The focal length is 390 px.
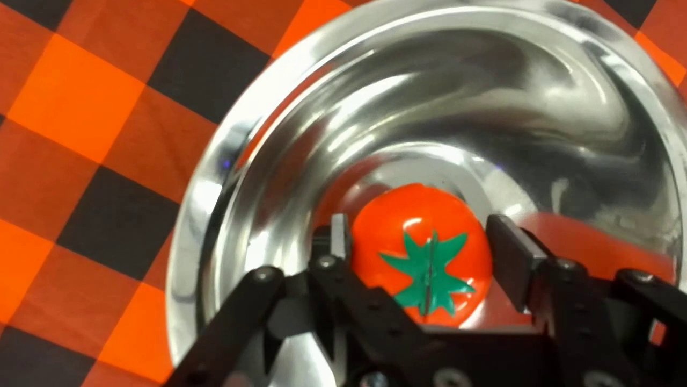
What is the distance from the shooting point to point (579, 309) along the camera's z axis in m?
0.097

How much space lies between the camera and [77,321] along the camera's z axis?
0.589 feet

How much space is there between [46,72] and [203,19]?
6.9 centimetres

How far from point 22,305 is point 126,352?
0.159ft

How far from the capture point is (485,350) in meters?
0.092

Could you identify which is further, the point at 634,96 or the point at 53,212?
the point at 53,212

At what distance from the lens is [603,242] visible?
0.567 ft

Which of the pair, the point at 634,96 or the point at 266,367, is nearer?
the point at 266,367

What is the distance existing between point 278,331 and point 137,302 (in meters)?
0.103

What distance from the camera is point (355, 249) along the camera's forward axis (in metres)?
0.154

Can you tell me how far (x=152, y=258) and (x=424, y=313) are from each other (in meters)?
0.125

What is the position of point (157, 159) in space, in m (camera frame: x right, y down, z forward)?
(-0.084, -0.016, 0.179)

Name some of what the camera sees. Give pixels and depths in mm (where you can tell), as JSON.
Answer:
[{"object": "red tomato", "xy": [430, 237], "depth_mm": 144}, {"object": "silver bowl", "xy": [483, 97]}]

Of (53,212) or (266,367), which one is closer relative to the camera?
(266,367)

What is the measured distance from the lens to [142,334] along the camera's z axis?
0.608 ft

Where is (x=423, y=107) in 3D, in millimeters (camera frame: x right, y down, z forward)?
(34, -37, 166)

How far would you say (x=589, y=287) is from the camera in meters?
0.105

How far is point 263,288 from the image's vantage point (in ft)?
0.361
